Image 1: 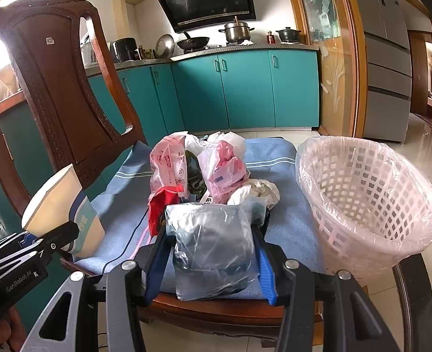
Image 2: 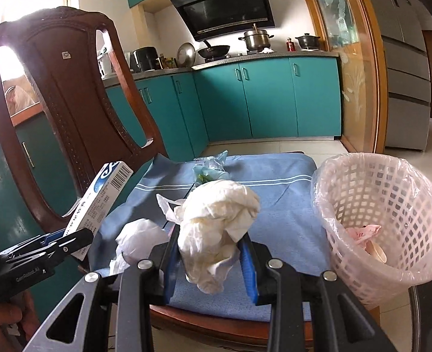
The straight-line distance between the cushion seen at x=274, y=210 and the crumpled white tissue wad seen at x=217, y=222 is 8 inches.
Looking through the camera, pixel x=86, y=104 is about 12 inches away.
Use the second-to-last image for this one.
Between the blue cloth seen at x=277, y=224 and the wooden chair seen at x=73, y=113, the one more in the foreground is the blue cloth.
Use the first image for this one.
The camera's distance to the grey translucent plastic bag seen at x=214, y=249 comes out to 4 inches.
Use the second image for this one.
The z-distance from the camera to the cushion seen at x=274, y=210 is 11 inches.
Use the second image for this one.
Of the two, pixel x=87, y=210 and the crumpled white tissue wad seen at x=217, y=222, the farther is pixel x=87, y=210.
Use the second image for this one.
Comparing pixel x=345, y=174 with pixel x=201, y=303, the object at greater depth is pixel x=345, y=174.
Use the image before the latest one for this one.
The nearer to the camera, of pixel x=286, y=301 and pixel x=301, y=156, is pixel x=286, y=301.
